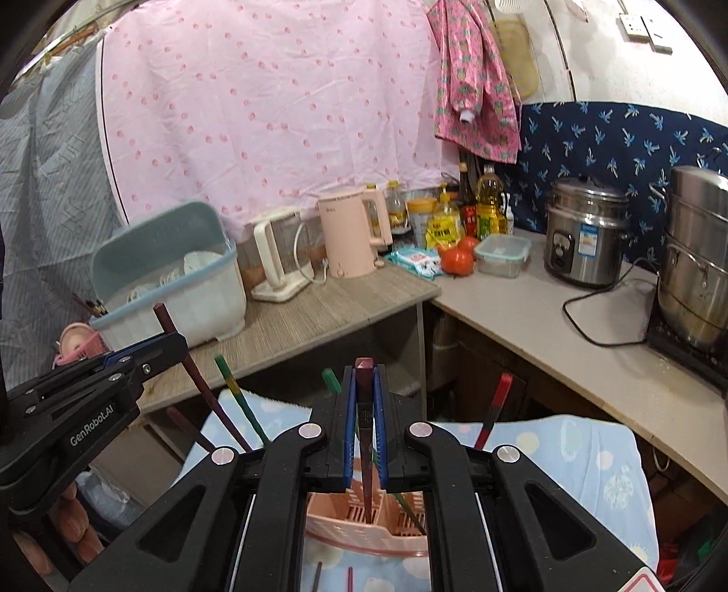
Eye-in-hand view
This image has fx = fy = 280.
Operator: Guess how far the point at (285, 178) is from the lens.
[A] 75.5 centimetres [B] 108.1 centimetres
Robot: [A] 75.5 centimetres
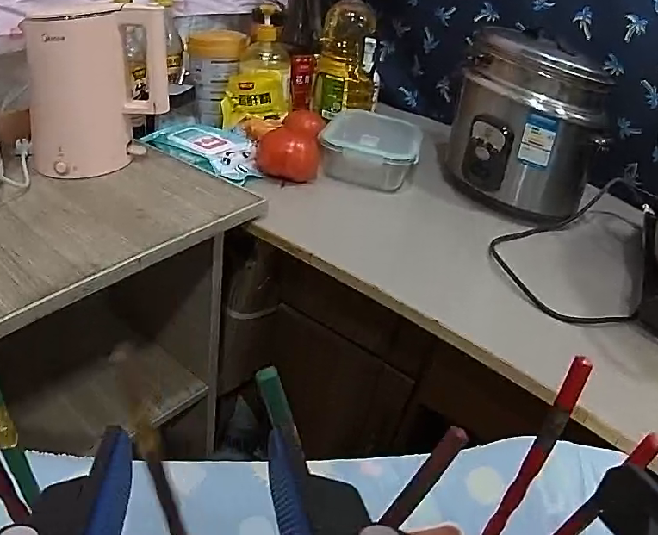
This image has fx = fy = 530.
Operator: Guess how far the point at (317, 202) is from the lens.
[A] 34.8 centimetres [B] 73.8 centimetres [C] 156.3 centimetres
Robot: [B] 73.8 centimetres
